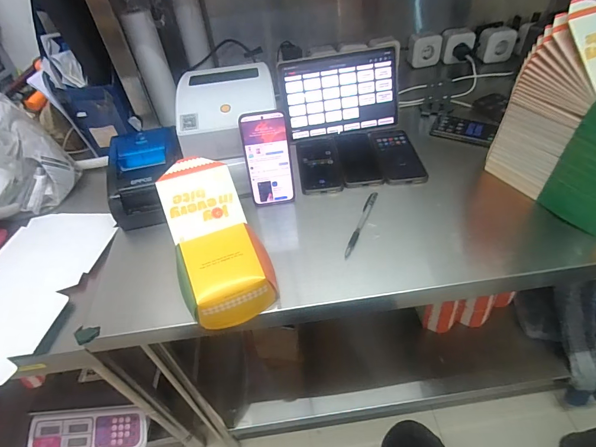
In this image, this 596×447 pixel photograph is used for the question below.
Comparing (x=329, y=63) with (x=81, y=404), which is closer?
(x=329, y=63)

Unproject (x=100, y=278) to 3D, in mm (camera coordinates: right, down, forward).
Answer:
(-337, 93, 590)

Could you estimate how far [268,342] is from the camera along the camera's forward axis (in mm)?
995

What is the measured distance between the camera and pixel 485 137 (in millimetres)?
697

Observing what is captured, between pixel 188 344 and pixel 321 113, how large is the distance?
2.698 feet

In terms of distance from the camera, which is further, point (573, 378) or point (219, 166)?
point (573, 378)

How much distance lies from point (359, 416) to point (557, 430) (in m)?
0.59

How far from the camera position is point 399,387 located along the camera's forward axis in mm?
1018

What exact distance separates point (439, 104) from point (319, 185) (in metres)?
0.39

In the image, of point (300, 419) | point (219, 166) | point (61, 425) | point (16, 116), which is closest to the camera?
point (219, 166)

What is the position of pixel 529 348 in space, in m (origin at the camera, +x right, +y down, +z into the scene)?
(0.719, 0.387, 1.078)

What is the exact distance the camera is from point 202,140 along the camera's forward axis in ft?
1.89

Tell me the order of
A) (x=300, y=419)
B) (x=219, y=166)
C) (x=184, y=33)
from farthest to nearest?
1. (x=300, y=419)
2. (x=184, y=33)
3. (x=219, y=166)

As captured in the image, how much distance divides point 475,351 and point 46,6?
1397mm

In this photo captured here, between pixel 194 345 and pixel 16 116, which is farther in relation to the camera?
pixel 194 345

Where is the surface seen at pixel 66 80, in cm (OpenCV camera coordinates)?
(-49.0, -30.2, 73.3)

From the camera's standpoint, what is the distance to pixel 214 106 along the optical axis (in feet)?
1.91

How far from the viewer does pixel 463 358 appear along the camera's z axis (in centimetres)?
113.1

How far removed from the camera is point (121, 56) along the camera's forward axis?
68.4 centimetres

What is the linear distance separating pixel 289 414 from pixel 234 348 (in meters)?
0.29

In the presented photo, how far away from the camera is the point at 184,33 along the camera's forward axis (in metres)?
0.83

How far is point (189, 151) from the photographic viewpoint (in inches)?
22.92

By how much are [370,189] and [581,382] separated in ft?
3.02
